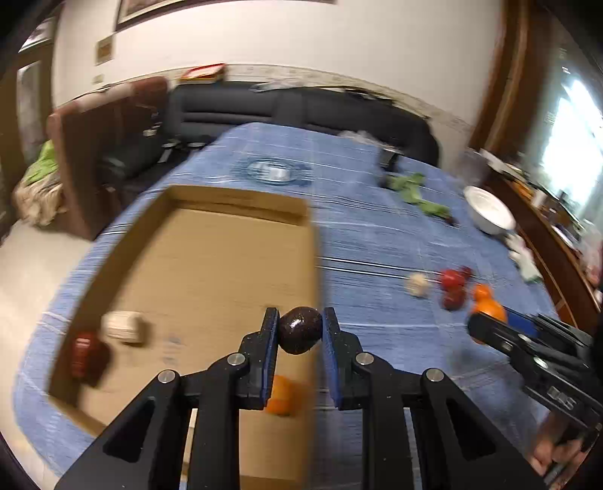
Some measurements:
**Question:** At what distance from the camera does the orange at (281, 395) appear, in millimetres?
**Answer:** 135 mm

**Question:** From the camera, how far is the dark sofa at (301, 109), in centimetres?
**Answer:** 115.4 cm

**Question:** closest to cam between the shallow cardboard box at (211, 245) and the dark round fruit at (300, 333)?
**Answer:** The dark round fruit

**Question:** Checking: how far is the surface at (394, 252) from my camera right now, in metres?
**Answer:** 0.309 m

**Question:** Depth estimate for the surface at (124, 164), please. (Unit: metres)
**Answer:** 0.910 m

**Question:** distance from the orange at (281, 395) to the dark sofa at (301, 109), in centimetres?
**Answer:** 137.8 cm

